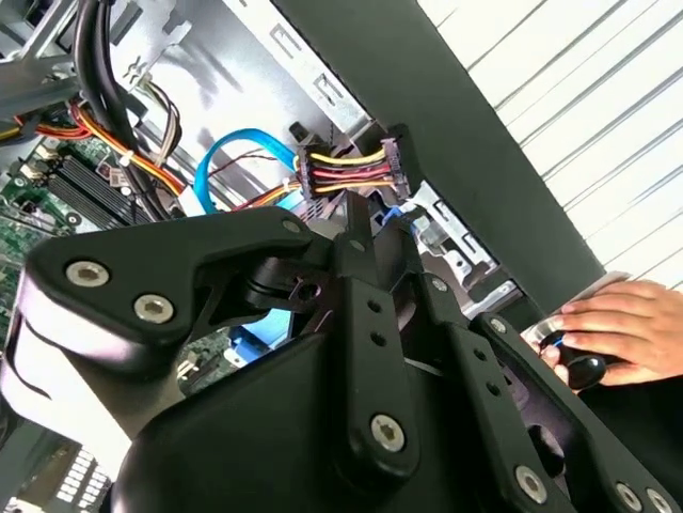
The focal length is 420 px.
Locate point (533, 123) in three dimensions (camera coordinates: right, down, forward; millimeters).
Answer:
(157, -106, 341)

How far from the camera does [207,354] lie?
0.409m

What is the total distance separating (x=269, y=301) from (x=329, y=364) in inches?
1.33

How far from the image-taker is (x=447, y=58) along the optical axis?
0.149m

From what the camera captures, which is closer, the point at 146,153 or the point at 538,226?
the point at 538,226

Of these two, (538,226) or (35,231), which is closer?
(538,226)

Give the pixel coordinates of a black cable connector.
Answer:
(393, 169)

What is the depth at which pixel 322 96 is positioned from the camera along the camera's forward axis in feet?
0.519

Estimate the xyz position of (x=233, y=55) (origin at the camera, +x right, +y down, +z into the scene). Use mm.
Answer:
(-77, -142, 300)

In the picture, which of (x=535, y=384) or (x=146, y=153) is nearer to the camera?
(x=535, y=384)

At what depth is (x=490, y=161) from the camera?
16.9cm

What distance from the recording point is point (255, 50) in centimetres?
30.0

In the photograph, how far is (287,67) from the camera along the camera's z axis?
0.153 meters

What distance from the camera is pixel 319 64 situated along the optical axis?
0.152 m

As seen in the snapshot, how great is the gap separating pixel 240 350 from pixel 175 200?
0.163 metres

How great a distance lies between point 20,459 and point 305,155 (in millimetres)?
361

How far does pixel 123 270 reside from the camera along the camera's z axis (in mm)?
72

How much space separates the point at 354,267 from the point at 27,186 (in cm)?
32.6
